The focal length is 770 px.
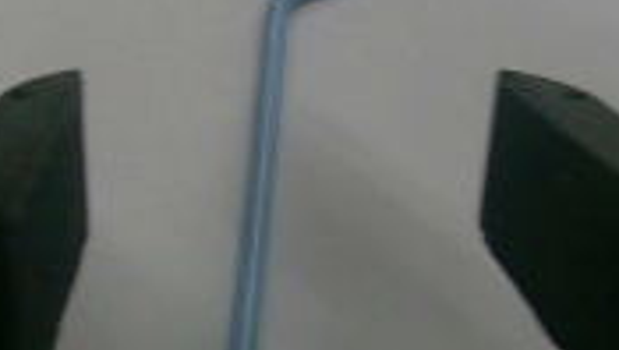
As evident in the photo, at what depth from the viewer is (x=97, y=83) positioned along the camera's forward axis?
146mm

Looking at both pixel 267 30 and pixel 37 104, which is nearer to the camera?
pixel 37 104

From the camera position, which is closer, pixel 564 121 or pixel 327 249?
pixel 564 121

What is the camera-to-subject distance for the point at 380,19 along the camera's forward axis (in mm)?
154

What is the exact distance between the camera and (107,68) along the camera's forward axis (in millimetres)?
147

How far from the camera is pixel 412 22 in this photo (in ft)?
0.507

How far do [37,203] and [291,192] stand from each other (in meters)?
0.074

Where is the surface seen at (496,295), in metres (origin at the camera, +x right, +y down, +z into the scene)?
(0.032, 0.021, 0.142)

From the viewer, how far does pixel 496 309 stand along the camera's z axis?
14.1cm

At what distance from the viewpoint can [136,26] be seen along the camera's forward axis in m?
0.150

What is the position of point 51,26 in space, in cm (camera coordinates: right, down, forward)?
(-5.2, -3.0, 14.8)

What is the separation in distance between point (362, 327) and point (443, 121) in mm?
41

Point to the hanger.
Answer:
(270, 132)

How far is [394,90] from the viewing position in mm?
151

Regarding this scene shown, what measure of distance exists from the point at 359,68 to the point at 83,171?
0.231 feet

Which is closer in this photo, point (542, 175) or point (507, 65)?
point (542, 175)

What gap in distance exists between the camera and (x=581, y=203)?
85mm

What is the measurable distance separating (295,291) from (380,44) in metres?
0.051
